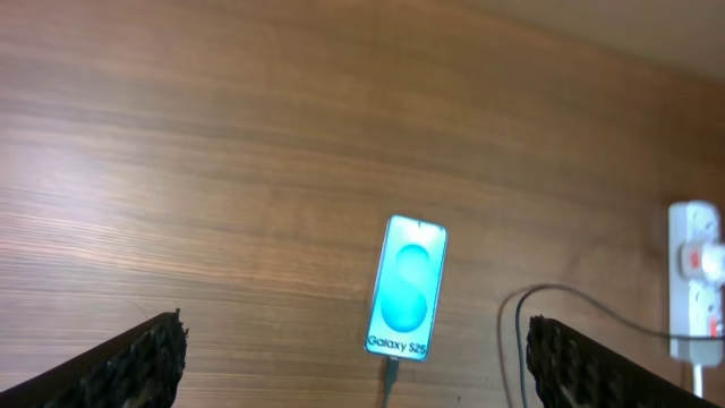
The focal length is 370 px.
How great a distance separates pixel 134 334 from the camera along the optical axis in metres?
0.077

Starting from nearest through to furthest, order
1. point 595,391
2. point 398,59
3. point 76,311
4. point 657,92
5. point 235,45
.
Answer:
point 595,391
point 76,311
point 235,45
point 398,59
point 657,92

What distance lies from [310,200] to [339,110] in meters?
0.109

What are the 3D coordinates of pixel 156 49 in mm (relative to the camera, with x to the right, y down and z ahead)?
(-217, -164, 383)

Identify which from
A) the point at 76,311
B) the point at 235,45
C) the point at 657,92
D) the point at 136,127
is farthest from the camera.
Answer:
the point at 657,92

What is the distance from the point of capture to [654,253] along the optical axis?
0.492 meters

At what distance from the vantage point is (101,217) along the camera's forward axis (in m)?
0.346

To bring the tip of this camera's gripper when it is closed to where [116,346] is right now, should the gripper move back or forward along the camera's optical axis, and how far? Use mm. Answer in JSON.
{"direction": "back", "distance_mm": 23}

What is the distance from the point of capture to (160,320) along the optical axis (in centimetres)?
8.6

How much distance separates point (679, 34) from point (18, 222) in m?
0.796

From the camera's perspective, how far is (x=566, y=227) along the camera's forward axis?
466 millimetres

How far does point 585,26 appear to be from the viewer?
19.61 inches

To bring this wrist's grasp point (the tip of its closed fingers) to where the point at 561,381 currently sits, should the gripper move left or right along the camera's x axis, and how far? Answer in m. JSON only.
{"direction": "right", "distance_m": 0.047}

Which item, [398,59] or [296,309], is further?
[398,59]

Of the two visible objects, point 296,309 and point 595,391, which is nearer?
point 595,391

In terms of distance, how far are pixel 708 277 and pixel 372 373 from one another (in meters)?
0.426

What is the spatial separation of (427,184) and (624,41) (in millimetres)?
372

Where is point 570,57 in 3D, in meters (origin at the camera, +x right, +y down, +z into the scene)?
(0.292, -0.208, 0.513)

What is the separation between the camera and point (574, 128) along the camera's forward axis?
495mm

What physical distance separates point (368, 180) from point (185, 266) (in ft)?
0.682

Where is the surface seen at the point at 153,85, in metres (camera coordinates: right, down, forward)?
(-0.217, -0.123, 0.376)

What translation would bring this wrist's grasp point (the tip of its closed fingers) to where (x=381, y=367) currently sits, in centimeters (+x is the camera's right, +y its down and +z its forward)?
(2.0, 13.7, 28.8)

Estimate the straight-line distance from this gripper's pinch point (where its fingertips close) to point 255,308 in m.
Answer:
0.298

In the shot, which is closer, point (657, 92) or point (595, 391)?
point (595, 391)

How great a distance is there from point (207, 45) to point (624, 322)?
0.601 metres

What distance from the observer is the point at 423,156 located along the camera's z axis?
1.425ft

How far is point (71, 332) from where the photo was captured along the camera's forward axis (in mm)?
326
